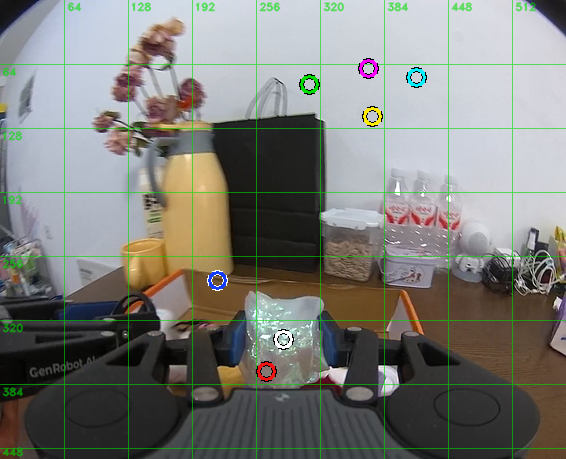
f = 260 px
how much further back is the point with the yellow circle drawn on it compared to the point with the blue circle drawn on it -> Approx. 13.7 centimeters.
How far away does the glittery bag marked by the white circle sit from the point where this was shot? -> Approx. 12.4 centimeters.
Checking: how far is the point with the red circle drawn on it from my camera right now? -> Approx. 11.9 centimeters.
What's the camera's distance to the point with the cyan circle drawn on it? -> Approx. 44.5 centimeters.
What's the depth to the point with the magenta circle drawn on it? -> Approx. 47.3 centimeters.
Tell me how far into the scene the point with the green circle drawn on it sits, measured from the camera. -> Approx. 52.9 centimeters.
